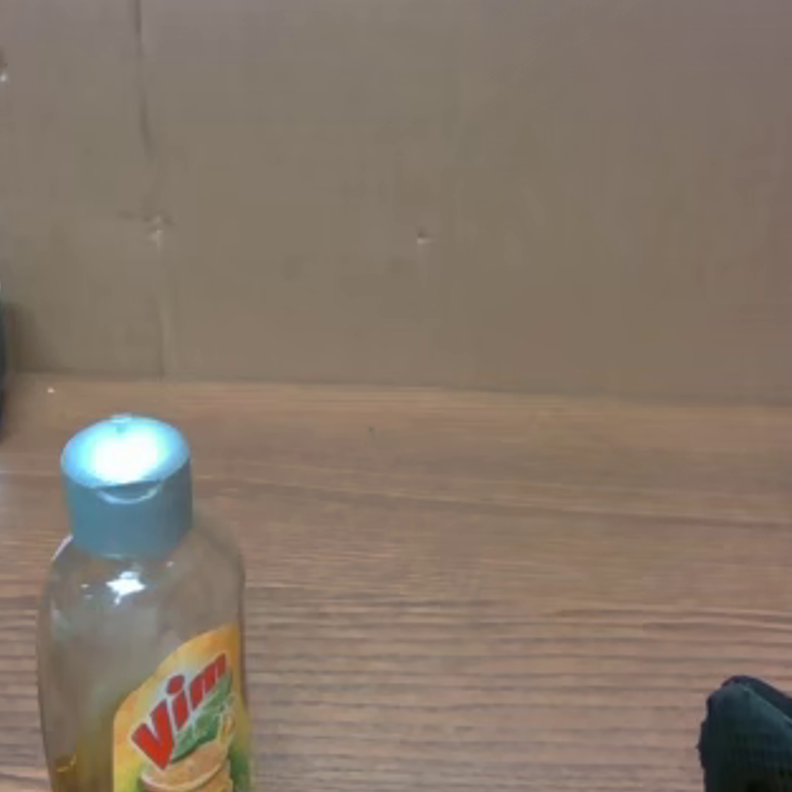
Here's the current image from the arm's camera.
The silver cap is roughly 3 cm across.
